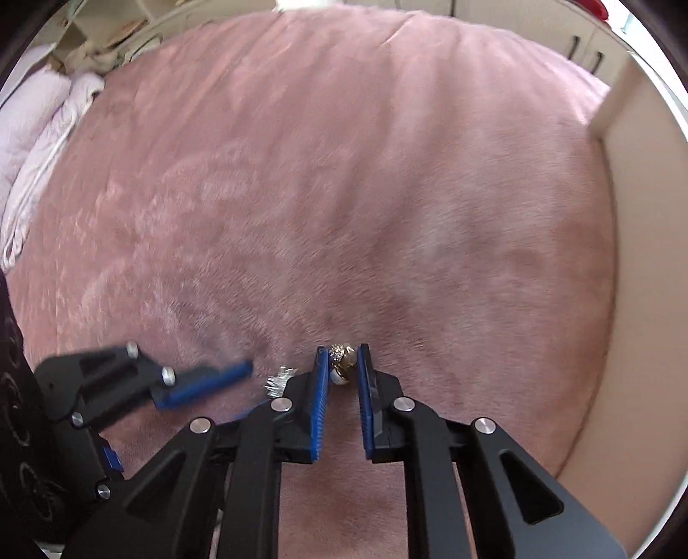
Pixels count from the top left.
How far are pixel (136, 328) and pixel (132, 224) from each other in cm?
8.9 cm
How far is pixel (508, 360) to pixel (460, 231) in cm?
6.9 cm
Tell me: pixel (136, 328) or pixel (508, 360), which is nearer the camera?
Pixel (508, 360)
